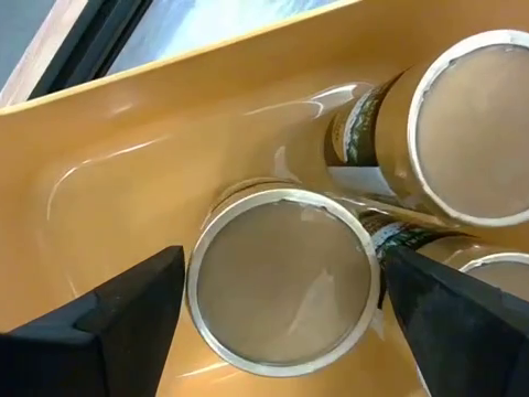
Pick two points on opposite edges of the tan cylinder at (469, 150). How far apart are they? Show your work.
True size ~ 5.5 cm
Edges: (423, 64), (509, 224)
Size in the image = sqrt((509 - 423)**2 + (224 - 64)**2) = 182 px
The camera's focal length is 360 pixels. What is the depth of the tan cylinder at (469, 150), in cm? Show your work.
Depth = focal length * true size / size in the image = 360 * 5.5 / 182 = 10.9 cm
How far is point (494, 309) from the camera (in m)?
0.067
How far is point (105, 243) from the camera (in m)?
0.206
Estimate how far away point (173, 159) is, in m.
0.205
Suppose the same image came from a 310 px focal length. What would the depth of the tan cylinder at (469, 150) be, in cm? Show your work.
Depth = focal length * true size / size in the image = 310 * 5.5 / 182 = 9.4 cm
